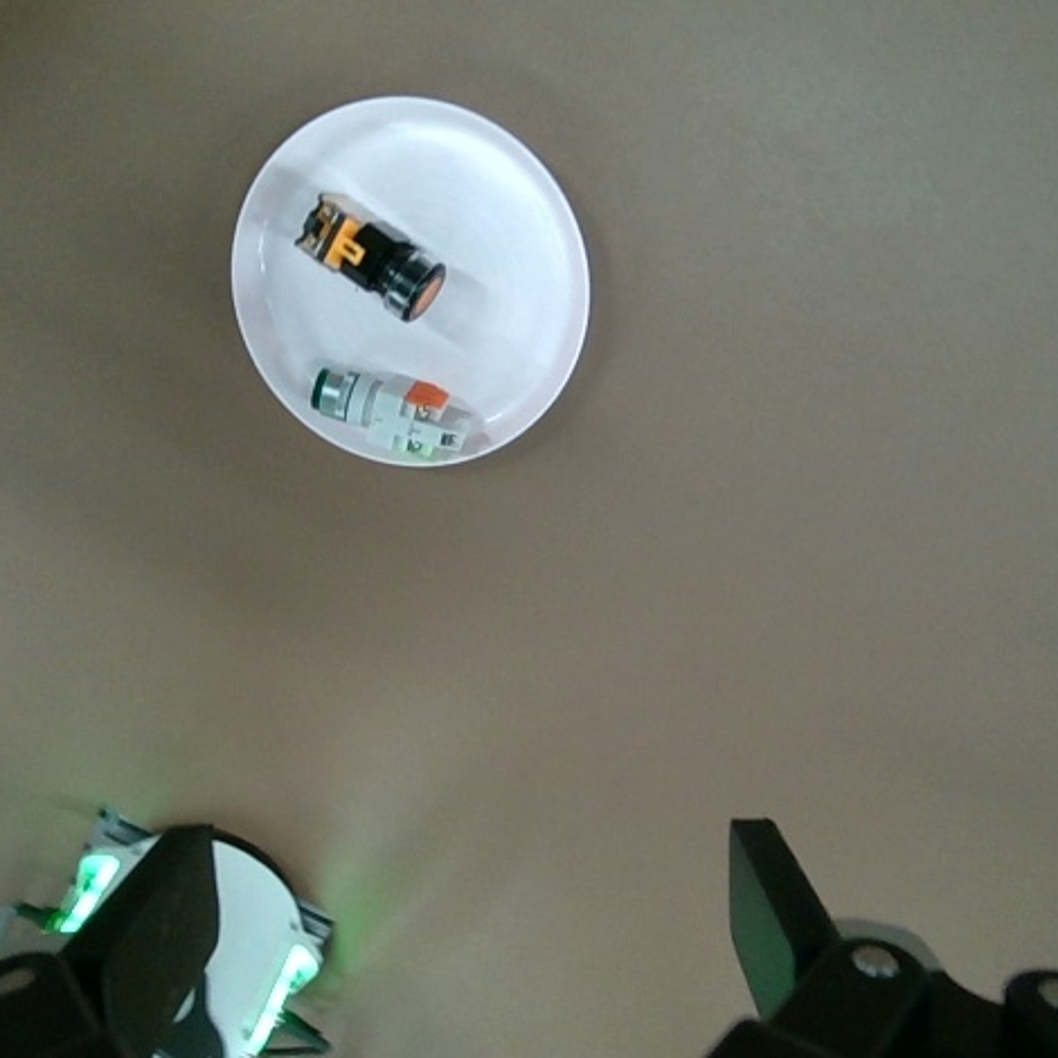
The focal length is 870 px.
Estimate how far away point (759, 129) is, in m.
0.41
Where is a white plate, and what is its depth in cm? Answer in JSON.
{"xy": [437, 169], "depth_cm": 42.5}
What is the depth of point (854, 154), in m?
0.41
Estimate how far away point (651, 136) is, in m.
0.42
